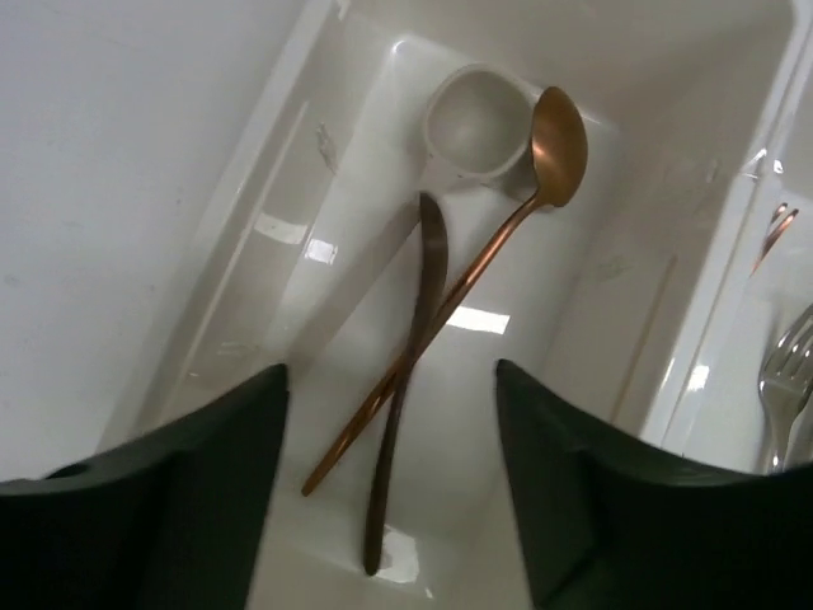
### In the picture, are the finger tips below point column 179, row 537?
No.

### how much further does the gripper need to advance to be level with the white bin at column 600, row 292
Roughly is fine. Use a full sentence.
The white bin at column 600, row 292 lies ahead of the gripper tips, along the gripper axis, by 59 mm.

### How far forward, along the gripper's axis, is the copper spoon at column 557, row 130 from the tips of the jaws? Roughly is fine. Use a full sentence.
The copper spoon at column 557, row 130 lies ahead of the gripper tips, along the gripper axis, by 105 mm.

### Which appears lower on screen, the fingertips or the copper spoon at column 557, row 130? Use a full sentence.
The fingertips are lower in the frame.

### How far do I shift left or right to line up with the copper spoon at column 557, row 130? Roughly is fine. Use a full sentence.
The sideways correction needed to align the end effector with the copper spoon at column 557, row 130 is 66 mm to the right.

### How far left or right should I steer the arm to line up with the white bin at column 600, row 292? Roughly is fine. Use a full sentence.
The side offset from the fingertips to the white bin at column 600, row 292 works out to 86 mm to the right.

